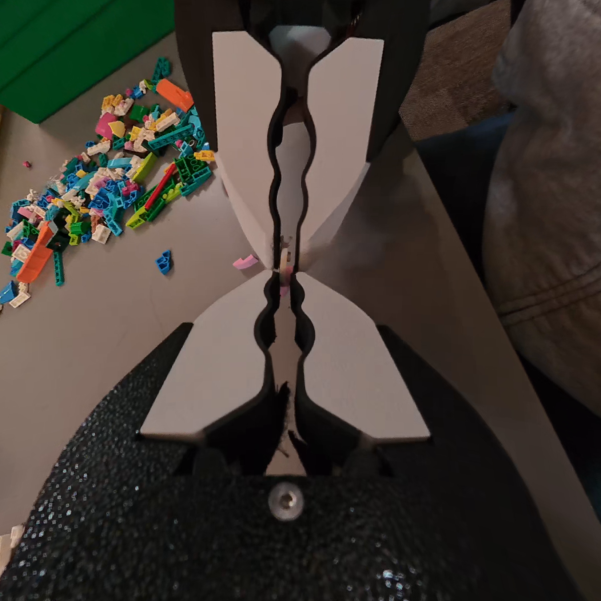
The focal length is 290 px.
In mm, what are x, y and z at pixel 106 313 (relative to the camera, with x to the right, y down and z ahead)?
(-176, 11, 254)

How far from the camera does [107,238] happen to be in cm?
27.9

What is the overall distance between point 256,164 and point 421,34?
0.074 m

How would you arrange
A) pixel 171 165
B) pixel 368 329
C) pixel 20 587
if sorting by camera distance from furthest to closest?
1. pixel 171 165
2. pixel 368 329
3. pixel 20 587

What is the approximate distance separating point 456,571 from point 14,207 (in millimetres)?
483

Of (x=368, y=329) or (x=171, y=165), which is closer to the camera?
(x=368, y=329)

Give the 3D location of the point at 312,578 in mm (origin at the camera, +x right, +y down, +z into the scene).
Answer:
(2, 39, 42)

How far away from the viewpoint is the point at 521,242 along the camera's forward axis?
0.221 metres

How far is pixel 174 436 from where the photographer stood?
2.43 inches

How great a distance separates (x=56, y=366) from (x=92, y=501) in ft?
0.931

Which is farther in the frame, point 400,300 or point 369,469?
point 400,300

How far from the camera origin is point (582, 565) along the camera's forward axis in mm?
127

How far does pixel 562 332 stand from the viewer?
195 mm

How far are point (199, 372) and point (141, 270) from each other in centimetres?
21.5

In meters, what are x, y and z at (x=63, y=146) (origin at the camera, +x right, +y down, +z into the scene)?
(-0.300, -0.195, 0.350)

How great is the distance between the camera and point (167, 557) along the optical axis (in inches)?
1.67

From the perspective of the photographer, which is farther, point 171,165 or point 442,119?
point 442,119

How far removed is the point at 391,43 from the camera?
0.107m

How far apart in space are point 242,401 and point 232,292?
0.049 meters

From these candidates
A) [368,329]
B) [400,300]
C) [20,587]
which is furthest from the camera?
[400,300]

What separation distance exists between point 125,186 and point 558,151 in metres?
0.325

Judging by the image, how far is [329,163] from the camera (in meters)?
0.119

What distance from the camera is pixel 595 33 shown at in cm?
12.1
